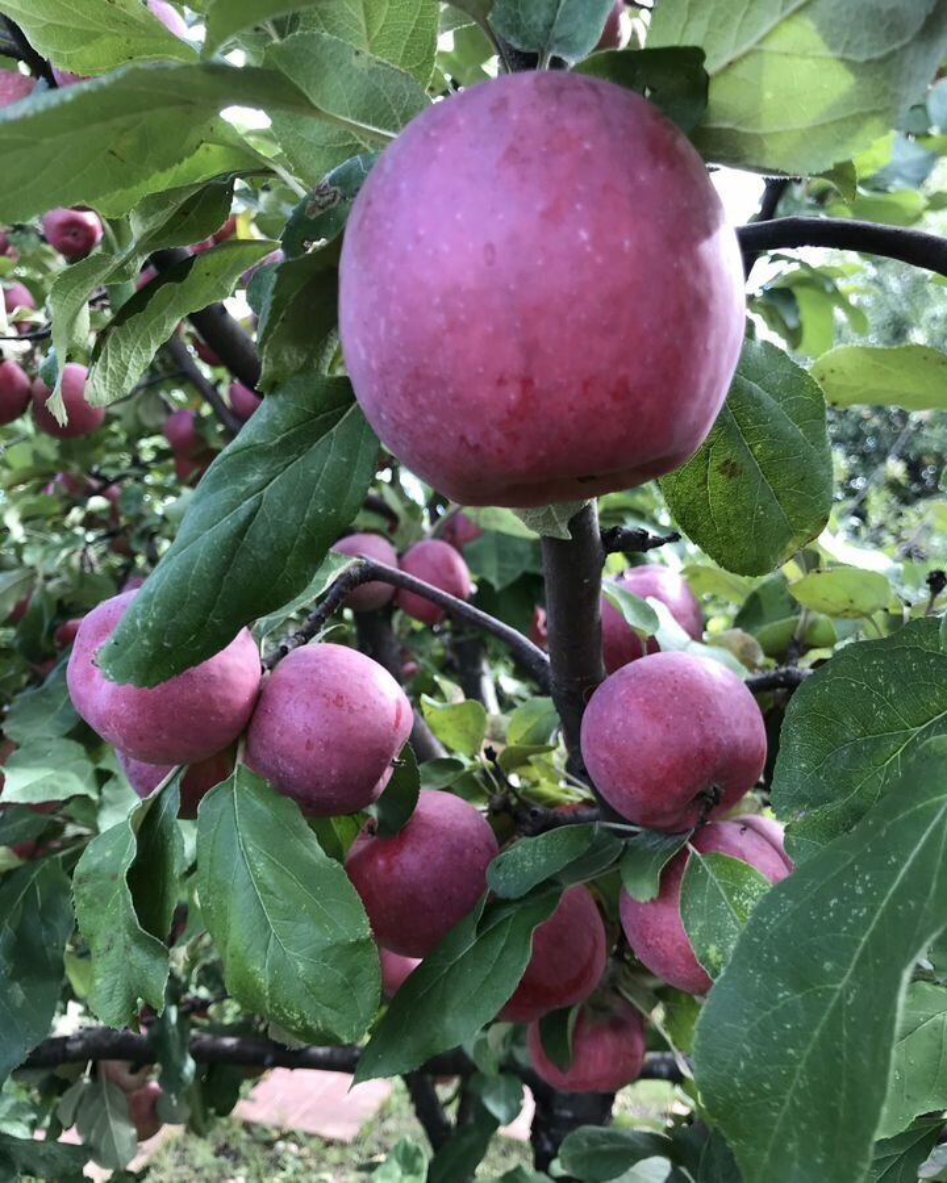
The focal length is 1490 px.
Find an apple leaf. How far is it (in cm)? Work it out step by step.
Location: (250, 530)
Opposite edges: (132, 680), (353, 398)
Apparent size = √((353 - 132)² + (680 - 398)²) = 358 px
Actual size ≈ 8.8 cm
Depth = focal length × actual size / apparent size = 1490 × 8.8 / 358 = 36.6 cm
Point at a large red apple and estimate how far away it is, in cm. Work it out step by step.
Location: (541, 292)
Opposite edges: (533, 505), (545, 71)
Apparent size = √((545 - 533)² + (505 - 71)²) = 434 px
Actual size ≈ 9.1 cm
Depth = focal length × actual size / apparent size = 1490 × 9.1 / 434 = 31.2 cm
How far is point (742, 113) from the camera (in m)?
0.330
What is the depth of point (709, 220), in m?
0.319
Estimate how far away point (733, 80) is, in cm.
32.9
